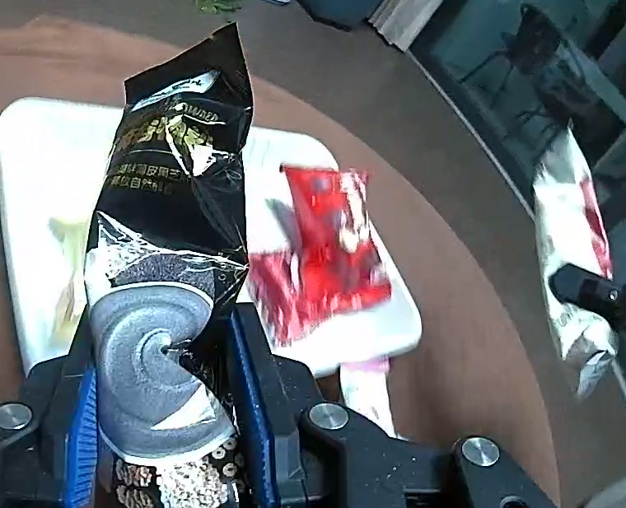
whats closer to the camera the point at x=302, y=410 or the white tray near x=20, y=156
Answer:
point at x=302, y=410
In this picture, how far from the camera is the point at x=112, y=258, in cm? A rough figure will do. Number only.
Answer:
11
What is the direct line distance between the point at x=302, y=410 and the white tray near x=20, y=156, in cm? A rough figure will do. Number only.
Answer:
31
Distance between the point at x=263, y=48 and the point at x=407, y=476 please
Measure in cm. A rough figure will do. Number only.
Answer:
201
Check whether the distance from the camera to the point at x=137, y=267 is below 30 centimetres. Yes or no?
Answer:
yes
checking depth order, the point at x=263, y=48 or the point at x=407, y=476 nearer the camera?
Answer:
point at x=407, y=476
